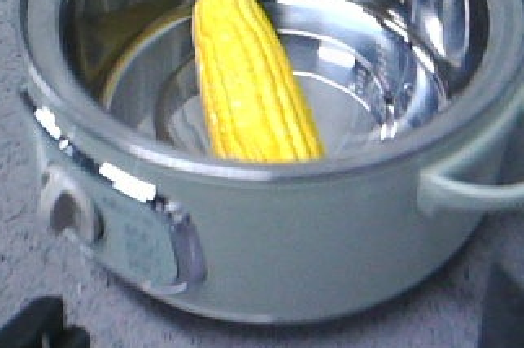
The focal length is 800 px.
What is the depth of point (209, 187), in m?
0.302
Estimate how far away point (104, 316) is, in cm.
41.2
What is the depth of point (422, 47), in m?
0.446
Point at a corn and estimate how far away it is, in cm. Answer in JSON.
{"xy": [257, 111], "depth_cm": 37.5}
